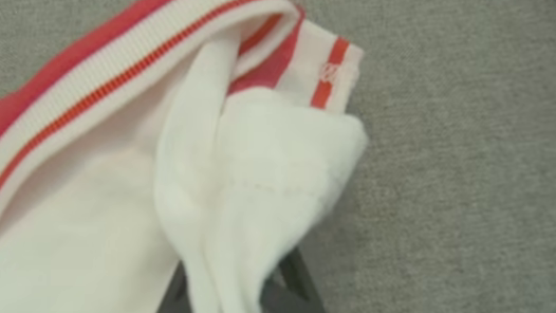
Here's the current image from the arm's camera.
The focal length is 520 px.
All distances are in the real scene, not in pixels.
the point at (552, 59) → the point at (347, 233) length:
8.4 cm
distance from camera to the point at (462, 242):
12.8 cm
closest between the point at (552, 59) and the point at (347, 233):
the point at (347, 233)
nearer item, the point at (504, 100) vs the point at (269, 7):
the point at (269, 7)
